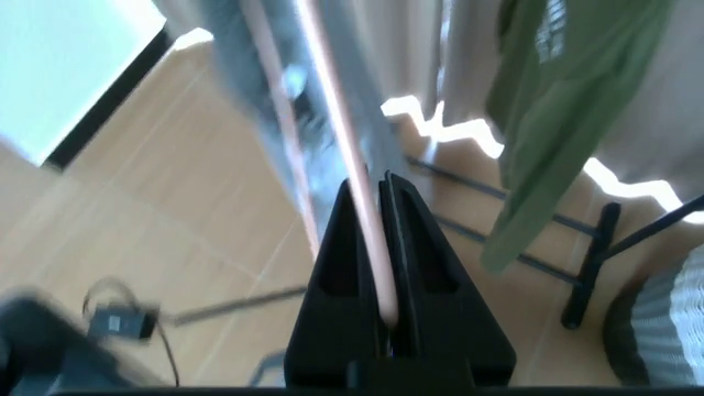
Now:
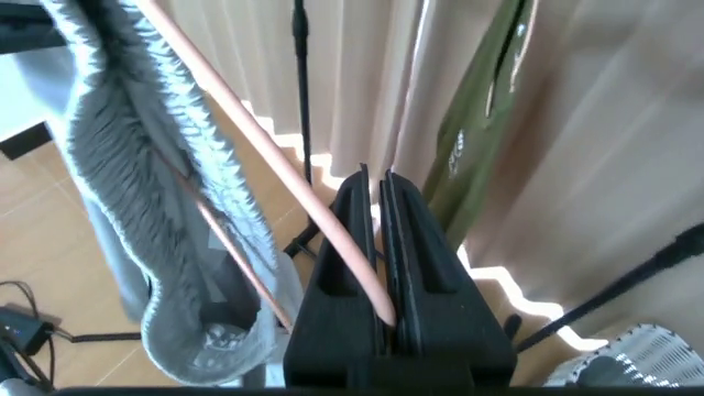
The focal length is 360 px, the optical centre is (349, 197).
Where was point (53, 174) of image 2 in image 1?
[104, 172]
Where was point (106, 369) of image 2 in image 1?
[213, 339]
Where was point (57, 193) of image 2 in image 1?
[114, 190]
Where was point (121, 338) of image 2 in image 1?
[217, 310]
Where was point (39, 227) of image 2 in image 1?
[110, 226]
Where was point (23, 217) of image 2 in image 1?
[94, 220]
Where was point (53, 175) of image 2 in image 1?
[104, 174]
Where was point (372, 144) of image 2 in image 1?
[413, 54]
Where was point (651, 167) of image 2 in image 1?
out of view
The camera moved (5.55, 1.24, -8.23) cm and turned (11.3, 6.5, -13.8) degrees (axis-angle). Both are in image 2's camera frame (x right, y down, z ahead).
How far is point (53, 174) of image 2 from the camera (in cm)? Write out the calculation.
In image 1: (104, 172)
Lens distortion: small
With the camera's turn undone = (104, 172) rotated by (-11.3, -6.5, 13.8) degrees = (48, 176)
Parallax in x = 48 − 53 = -5 px, too small to triangulate
Depth ≈ 137.8 cm
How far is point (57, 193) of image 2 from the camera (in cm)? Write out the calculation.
In image 1: (114, 190)
Lens distortion: small
With the camera's turn undone = (114, 190) rotated by (-11.3, -6.5, 13.8) degrees = (52, 197)
Parallax in x = 52 − 57 = -5 px, too small to triangulate
Depth ≈ 133.5 cm
